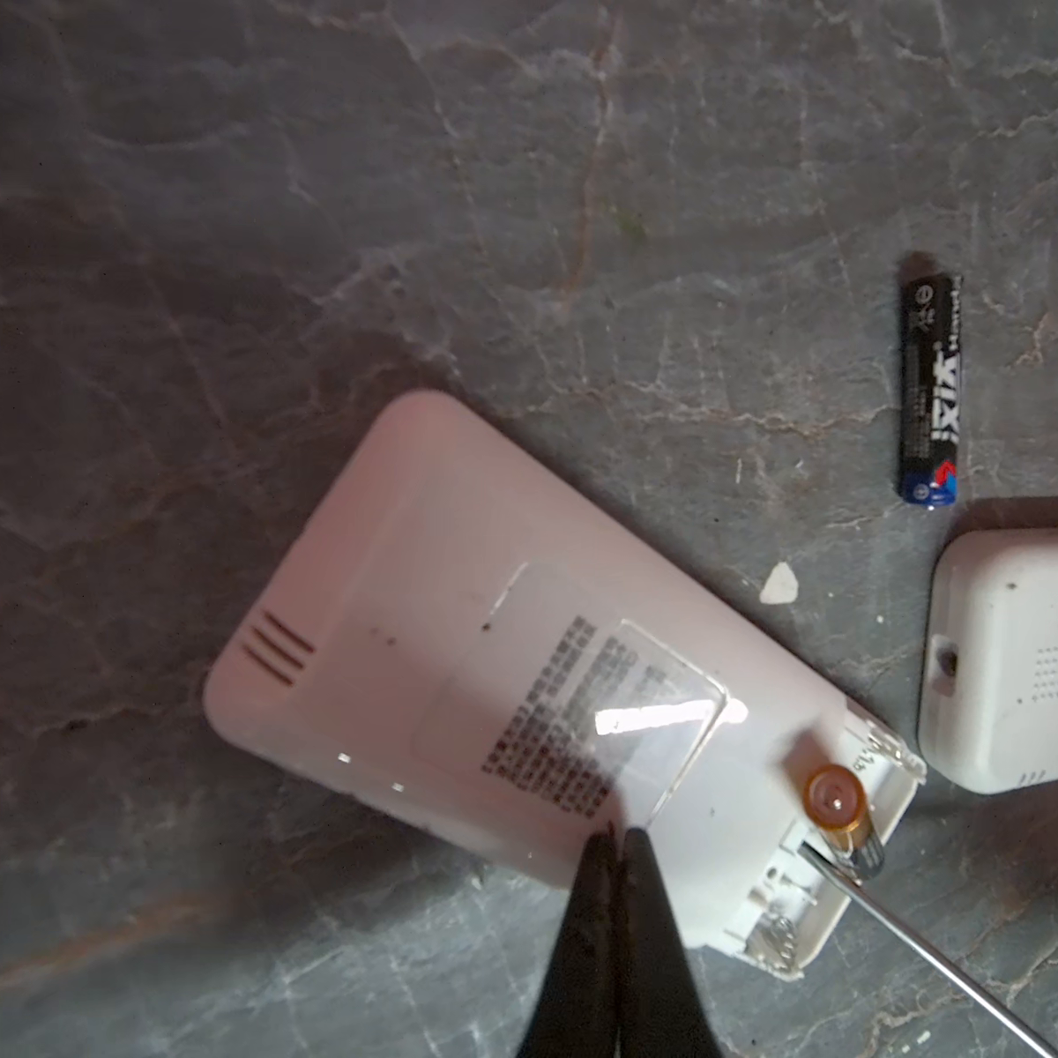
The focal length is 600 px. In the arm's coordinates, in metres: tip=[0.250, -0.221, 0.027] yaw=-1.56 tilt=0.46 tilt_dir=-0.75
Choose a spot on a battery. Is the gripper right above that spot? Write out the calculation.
Battery: pixel (932, 368)
Where the gripper would land: (576, 797)
Gap right in the image ≈ 0.071 m
Gap up in the image ≈ 0.075 m
Image right, in the arm's axes = (cos(yaw), sin(yaw)) = (cos(-1.56), sin(-1.56)) = (0.011, -1.000)
Image up, in the arm's axes = (-sin(yaw), cos(yaw)) = (1.000, 0.011)
Move = gap right × image right + gap up × image up = 0.071 × (0.011, -1.000) + 0.075 × (1.000, 0.011) = (0.076, -0.070) m
New position = tip + move = (0.250, -0.221) + (0.076, -0.070) = (0.326, -0.291) m
Distance to move = √(0.076² + (-0.070)²) = 0.103 m
Lined up (within 0.02 m)? 0.103 ≥ 0.02, so no
